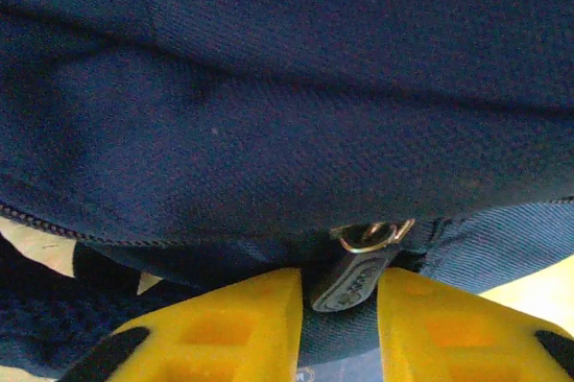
The end effector points straight at the large navy-blue fabric backpack seen at (344, 72) after shifting 1 mm to the right and 50 mm up.
